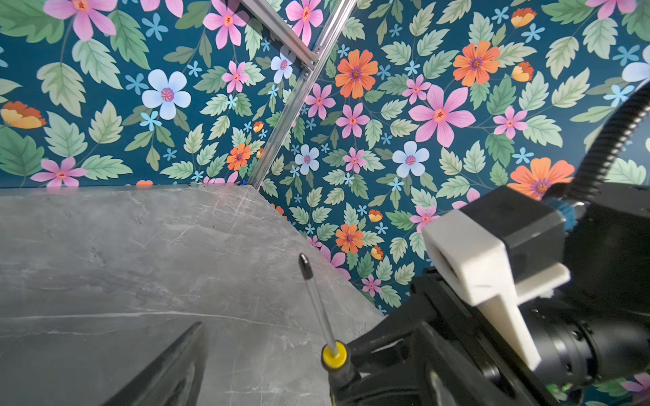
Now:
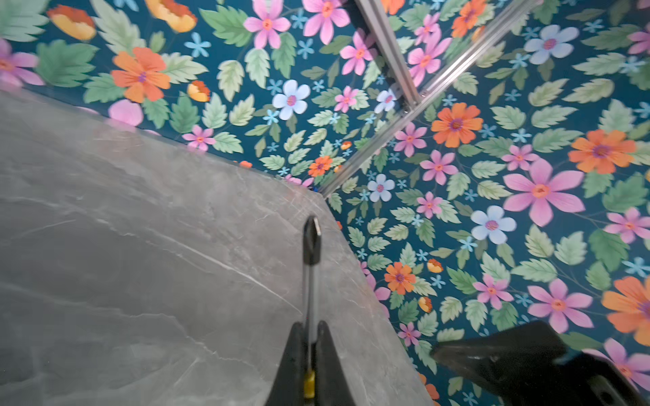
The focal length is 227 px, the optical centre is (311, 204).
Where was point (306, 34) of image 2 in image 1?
[146, 8]
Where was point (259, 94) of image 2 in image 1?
[119, 98]
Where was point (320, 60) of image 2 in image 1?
[182, 37]
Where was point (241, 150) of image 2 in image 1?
[129, 170]
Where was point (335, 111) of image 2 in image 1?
[229, 92]
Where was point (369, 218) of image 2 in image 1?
[306, 192]
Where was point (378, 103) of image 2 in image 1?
[274, 71]
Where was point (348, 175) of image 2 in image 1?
[273, 156]
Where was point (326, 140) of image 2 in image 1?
[233, 127]
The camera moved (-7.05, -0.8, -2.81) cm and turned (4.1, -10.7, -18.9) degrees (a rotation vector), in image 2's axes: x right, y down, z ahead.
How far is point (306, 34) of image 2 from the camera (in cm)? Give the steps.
Same point in image 1: (146, 8)
Lens distortion: small, but non-square pixels can throw off triangulation
Depth ≈ 41.5 cm
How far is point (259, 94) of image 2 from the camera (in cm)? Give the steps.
Same point in image 1: (119, 98)
Lens distortion: small, but non-square pixels can throw off triangulation
Depth ≈ 46.2 cm
